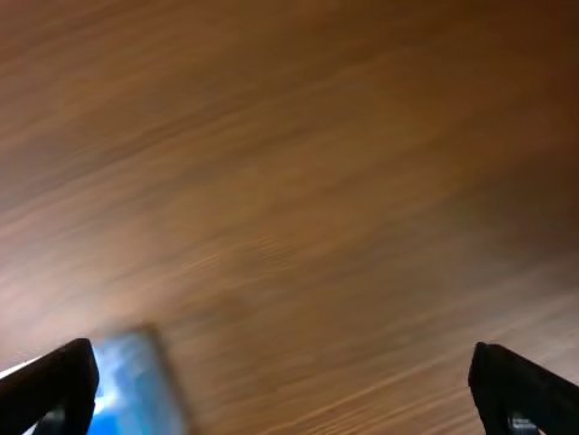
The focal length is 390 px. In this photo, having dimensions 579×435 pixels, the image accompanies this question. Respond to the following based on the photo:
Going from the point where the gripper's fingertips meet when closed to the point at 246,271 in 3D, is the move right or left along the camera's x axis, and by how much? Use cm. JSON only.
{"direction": "left", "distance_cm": 3.8}

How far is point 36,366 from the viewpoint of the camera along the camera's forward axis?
7.5 centimetres

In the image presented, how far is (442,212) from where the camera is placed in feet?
1.095

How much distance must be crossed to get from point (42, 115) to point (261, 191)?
217 mm

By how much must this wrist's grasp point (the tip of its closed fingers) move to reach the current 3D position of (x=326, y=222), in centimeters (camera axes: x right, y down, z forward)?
(3.1, -3.0, 24.5)

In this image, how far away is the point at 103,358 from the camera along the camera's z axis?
1.126 ft

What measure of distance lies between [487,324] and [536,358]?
0.155 ft

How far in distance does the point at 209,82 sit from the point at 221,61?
0.023 metres

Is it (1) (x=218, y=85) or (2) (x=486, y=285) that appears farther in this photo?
(1) (x=218, y=85)

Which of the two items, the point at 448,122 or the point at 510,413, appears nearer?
the point at 510,413

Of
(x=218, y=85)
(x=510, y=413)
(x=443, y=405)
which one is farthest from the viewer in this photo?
(x=218, y=85)

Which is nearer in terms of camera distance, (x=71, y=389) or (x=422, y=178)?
(x=71, y=389)

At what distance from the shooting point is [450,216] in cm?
33.3

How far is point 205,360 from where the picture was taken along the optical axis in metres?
0.337

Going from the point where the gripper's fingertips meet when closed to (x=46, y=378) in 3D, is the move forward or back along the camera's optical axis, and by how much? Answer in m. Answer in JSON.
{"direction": "back", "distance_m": 0.020}

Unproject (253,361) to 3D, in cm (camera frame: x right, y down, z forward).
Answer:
(-3.0, 12.3, 33.4)

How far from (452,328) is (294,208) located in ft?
0.548

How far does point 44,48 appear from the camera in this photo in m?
0.367

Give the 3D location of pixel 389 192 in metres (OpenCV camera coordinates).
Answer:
(0.086, -0.021, 0.338)

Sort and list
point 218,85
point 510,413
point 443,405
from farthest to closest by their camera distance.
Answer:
point 218,85, point 443,405, point 510,413

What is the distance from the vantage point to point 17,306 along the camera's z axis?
350 millimetres

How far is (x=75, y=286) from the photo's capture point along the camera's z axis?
349mm

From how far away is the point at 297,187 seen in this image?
343mm

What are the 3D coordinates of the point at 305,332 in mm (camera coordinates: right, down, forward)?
(14, 98, 333)

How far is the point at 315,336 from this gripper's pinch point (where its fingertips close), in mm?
248

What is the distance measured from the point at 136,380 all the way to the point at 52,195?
18.2cm

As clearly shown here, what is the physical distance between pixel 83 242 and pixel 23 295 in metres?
0.072
